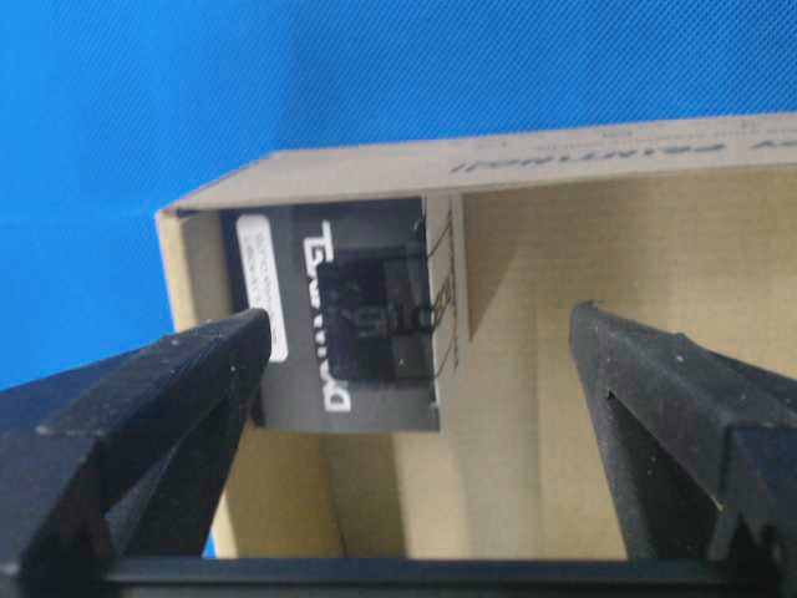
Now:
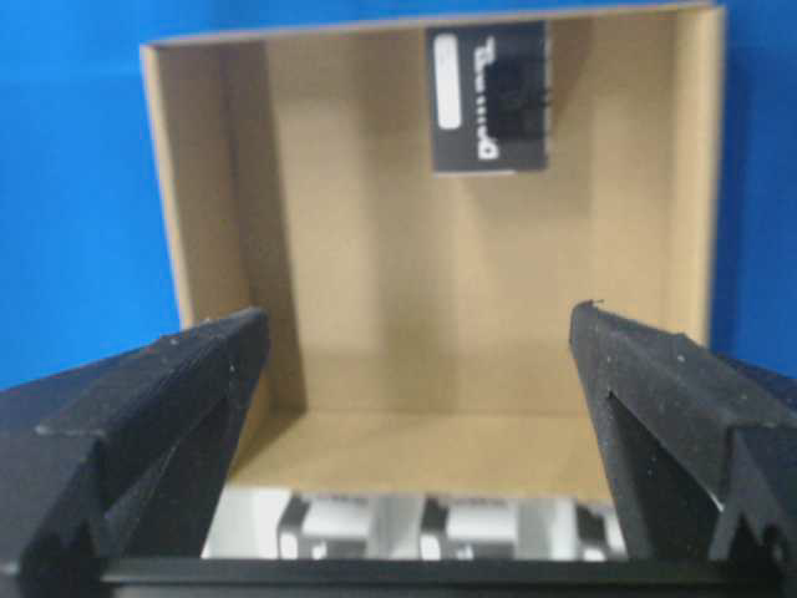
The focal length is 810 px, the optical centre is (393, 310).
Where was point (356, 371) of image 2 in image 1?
out of view
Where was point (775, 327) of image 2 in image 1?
out of view
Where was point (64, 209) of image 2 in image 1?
hidden
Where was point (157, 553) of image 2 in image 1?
on the gripper
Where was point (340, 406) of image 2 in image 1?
out of view
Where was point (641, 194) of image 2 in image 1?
out of view
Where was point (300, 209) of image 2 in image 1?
hidden
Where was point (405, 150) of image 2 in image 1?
hidden
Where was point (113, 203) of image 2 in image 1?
hidden
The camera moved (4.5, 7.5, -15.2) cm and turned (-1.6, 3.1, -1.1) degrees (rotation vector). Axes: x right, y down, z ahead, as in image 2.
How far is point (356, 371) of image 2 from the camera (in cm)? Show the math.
Same point in image 1: out of view, so can't triangulate
Depth by eye ≈ 43.0 cm
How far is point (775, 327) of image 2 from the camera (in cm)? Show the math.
Same point in image 1: out of view, so can't triangulate
Depth by eye ≈ 39.2 cm
